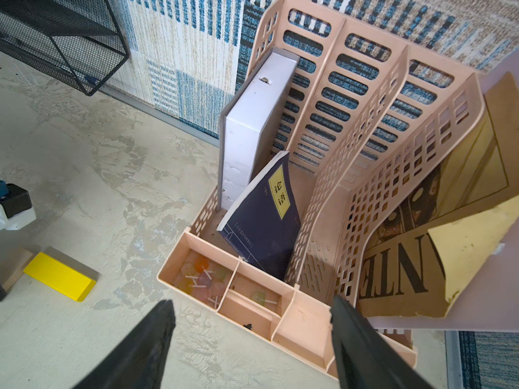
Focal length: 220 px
my fingertips and the peach file organiser at pixel <385, 104>, less than 25 inches apart? Reply YES or NO.
YES.

my fingertips and the yellow bar at pixel <45, 269>, less than 8 inches apart? Reply YES or NO.
NO.

